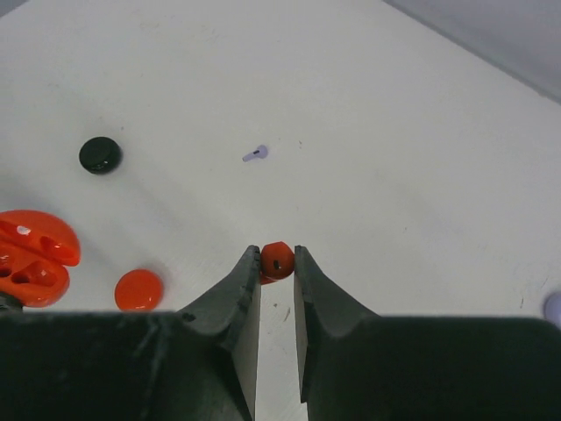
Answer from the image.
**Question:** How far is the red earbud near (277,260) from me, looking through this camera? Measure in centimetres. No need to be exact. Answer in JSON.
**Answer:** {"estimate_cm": 14}

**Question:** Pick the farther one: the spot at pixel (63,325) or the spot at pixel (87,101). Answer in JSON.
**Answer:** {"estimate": "spot at pixel (87,101)"}

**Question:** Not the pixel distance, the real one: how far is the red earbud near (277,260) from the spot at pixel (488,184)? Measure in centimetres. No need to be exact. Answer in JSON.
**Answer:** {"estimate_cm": 40}

